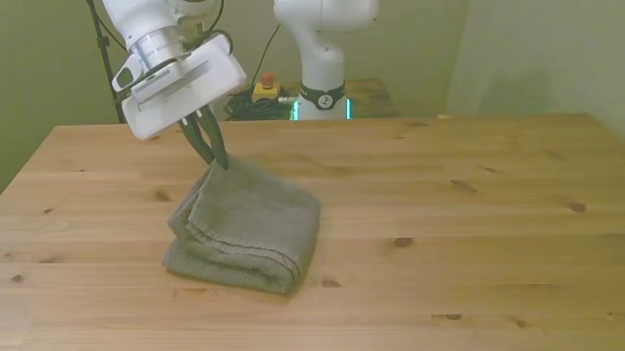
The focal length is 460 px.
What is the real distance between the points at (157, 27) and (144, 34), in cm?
2.1
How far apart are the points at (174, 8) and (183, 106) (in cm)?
14.8
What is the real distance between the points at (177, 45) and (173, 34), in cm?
1.8
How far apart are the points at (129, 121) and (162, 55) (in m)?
0.123
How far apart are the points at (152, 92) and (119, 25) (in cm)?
10.7
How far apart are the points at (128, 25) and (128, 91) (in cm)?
9.8
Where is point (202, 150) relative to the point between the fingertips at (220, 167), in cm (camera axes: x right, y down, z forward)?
-2.8, -2.7, -0.9
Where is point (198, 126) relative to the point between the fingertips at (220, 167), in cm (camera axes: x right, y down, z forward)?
-3.2, -6.4, -1.6
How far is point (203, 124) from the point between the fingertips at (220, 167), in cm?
7.4
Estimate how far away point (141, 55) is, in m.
0.661
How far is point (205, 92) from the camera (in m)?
0.671
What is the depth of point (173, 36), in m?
0.667
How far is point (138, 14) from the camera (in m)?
0.654
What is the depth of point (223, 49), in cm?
65.9
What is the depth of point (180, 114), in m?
0.691
